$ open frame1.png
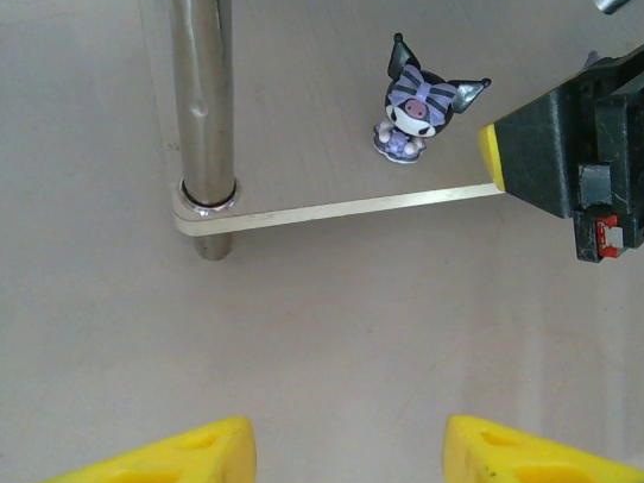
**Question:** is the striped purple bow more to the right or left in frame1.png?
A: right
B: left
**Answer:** A

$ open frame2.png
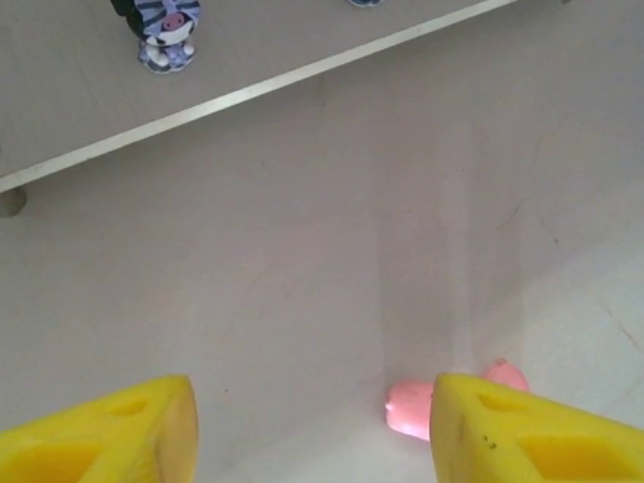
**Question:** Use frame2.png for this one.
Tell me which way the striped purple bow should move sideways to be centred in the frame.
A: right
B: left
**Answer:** A

